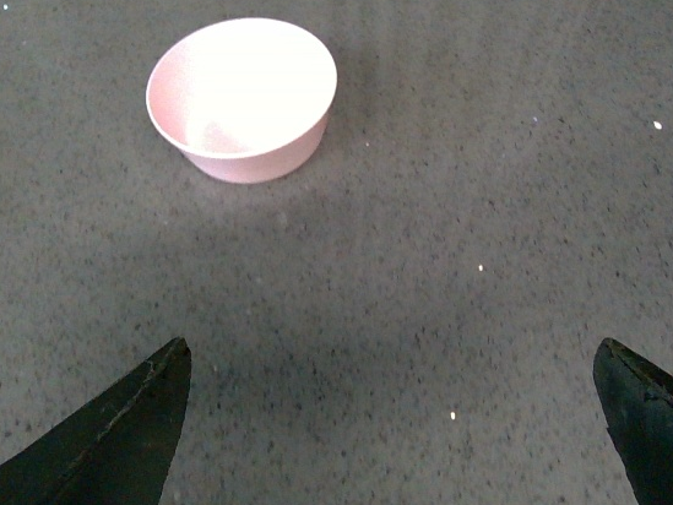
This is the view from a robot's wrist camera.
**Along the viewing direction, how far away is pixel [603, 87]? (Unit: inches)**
13.6

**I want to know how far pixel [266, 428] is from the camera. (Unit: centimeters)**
24.0

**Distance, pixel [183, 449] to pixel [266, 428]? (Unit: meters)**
0.041

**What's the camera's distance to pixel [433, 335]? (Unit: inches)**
10.2

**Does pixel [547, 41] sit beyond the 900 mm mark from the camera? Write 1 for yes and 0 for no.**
0

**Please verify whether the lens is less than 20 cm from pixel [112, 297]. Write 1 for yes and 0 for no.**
0

